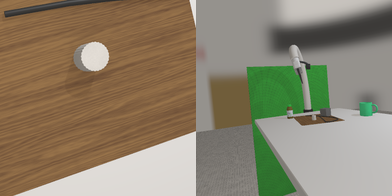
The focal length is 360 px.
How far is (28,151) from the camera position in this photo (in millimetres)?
353

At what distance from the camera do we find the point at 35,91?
0.351 metres

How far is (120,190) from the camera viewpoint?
15.21 inches

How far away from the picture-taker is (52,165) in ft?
1.185

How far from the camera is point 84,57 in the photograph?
333mm

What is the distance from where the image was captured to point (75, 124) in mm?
366

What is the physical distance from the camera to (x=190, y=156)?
40.9cm

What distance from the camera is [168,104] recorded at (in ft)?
1.298

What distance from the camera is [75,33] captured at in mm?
359
